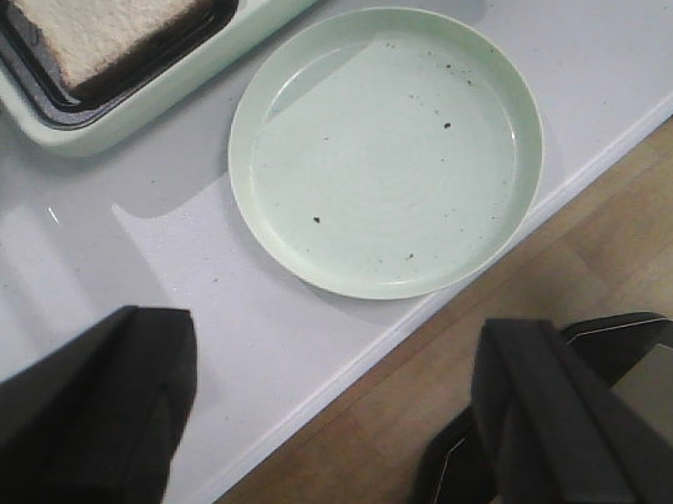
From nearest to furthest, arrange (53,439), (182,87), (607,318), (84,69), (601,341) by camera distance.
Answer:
(53,439), (84,69), (182,87), (601,341), (607,318)

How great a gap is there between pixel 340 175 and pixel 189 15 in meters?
0.125

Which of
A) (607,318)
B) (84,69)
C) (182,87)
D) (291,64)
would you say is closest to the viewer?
(84,69)

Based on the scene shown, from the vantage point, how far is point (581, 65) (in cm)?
37.7

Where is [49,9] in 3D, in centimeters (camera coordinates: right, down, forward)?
(-16.0, -13.5, 33.7)

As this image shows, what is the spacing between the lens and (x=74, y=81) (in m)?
0.333

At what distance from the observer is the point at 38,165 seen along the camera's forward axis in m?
0.399

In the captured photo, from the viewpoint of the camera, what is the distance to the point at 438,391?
1.092 metres

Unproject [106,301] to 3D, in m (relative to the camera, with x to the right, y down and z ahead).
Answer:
(-0.139, 0.029, 0.375)

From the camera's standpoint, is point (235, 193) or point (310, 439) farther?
point (310, 439)

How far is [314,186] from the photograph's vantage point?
0.373 m

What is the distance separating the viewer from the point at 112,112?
1.104ft

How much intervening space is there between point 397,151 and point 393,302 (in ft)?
0.303

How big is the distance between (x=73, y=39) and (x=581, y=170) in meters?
0.300

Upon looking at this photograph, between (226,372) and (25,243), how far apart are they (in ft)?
0.505

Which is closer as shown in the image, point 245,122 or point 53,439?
point 53,439

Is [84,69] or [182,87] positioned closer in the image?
[84,69]

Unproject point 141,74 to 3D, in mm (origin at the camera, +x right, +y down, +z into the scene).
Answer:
(-110, -100, 342)

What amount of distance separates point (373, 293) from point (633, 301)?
3.004 ft

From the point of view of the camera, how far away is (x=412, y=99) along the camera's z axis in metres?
0.379

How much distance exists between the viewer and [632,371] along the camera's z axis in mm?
898

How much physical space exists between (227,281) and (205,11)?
15.7 centimetres

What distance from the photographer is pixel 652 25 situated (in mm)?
378
